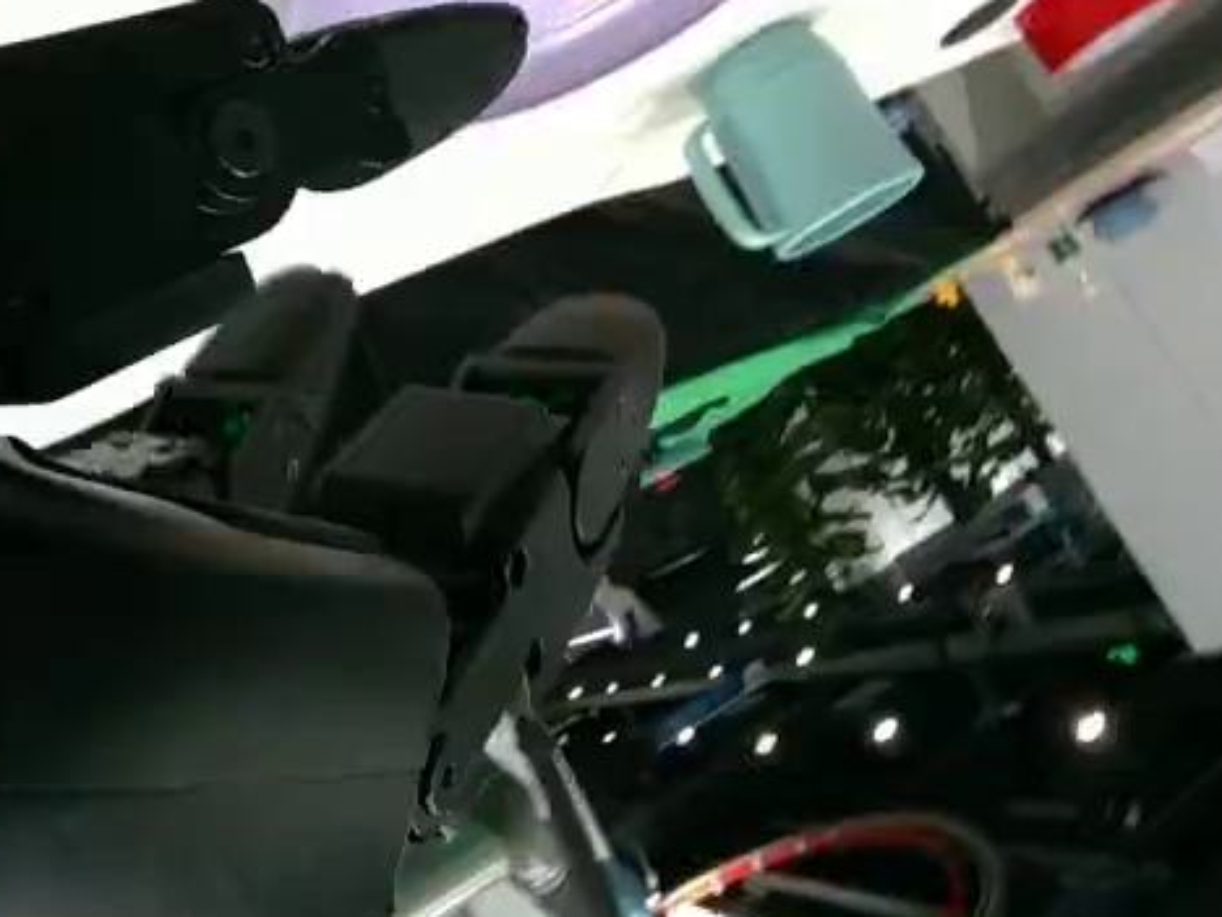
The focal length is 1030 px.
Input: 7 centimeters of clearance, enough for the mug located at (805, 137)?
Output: no
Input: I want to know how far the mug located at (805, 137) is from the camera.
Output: 477 millimeters
